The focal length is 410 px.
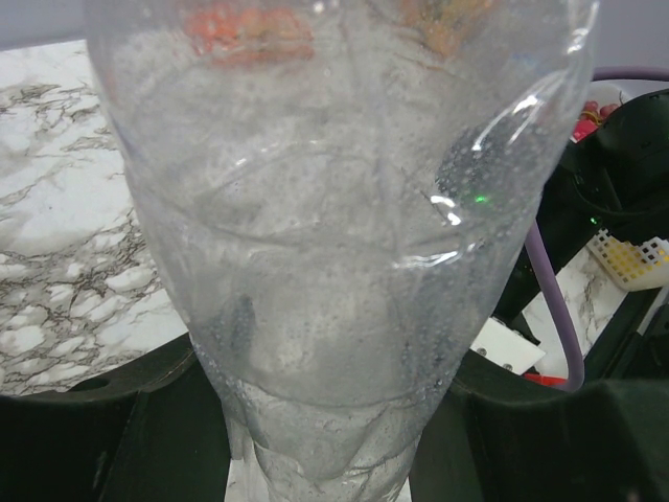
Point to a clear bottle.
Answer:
[335,241]

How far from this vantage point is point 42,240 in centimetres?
37.6

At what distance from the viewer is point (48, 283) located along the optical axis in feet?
1.175

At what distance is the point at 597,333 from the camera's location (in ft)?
1.733

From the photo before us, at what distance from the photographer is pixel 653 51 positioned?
2.057ft

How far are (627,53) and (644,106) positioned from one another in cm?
52.3

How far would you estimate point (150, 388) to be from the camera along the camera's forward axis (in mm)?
72

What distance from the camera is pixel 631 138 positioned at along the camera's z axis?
260 millimetres

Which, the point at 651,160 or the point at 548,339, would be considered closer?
the point at 651,160

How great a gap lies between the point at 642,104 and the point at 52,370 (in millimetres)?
472

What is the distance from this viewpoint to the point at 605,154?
27.6 centimetres

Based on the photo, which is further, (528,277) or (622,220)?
(528,277)

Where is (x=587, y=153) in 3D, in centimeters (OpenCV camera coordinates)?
(17.7, -7.2, 28.6)

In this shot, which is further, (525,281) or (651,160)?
(525,281)

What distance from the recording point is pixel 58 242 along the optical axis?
37.9cm

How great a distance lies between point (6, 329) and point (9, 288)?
38mm

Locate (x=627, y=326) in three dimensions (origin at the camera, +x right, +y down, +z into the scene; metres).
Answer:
(0.398, 0.097, 0.555)

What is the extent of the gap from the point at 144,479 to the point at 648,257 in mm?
630
